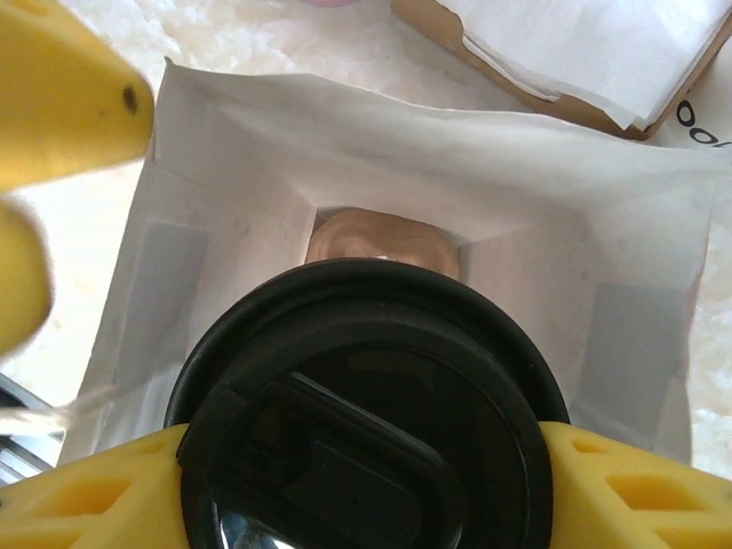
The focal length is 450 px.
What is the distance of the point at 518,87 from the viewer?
322 mm

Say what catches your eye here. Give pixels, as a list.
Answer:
- bag (378, 149)

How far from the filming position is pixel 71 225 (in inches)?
14.01

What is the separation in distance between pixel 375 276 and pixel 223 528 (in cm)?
5.4

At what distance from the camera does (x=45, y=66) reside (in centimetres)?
7.8

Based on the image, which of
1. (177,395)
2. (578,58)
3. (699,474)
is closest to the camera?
(699,474)

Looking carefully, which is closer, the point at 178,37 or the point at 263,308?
the point at 263,308

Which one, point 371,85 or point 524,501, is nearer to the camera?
point 524,501

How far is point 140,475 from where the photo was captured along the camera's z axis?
71 mm

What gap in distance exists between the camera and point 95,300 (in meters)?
0.36

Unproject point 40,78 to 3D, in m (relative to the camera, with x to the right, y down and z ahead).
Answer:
(-0.058, -0.036, 0.079)

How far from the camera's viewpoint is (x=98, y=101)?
0.08 meters

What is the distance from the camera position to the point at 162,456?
0.08 metres

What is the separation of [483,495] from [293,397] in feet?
0.13

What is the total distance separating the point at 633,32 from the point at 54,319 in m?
0.47

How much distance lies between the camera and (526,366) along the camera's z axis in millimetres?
93

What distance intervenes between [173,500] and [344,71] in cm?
34.0

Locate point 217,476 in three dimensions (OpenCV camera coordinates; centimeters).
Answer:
(-2.6, 3.4, 7.7)
